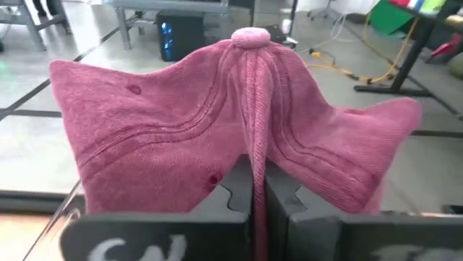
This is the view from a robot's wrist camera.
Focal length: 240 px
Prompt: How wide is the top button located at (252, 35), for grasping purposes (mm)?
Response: Width-wise, the top button located at (252, 35) comes in at 11 mm.

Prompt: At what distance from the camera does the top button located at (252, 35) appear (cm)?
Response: The distance between the lens and the top button located at (252, 35) is 11.7 cm.

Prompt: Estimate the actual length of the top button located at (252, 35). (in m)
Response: The longest side of the top button located at (252, 35) is approximately 0.020 m.

